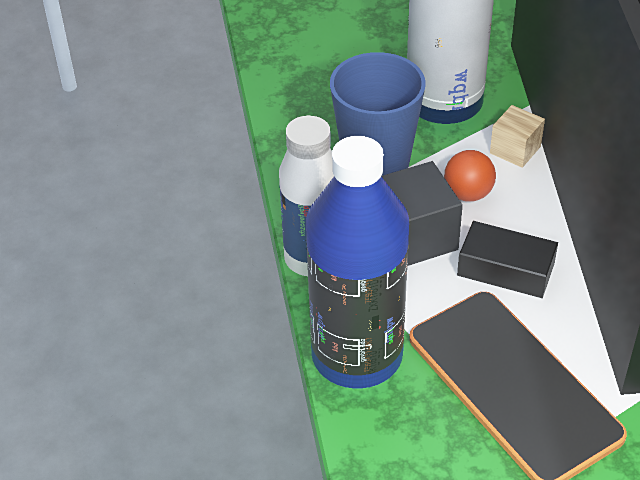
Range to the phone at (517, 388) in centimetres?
81.8
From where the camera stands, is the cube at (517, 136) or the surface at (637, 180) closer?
surface at (637, 180)
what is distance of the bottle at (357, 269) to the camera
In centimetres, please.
74.2
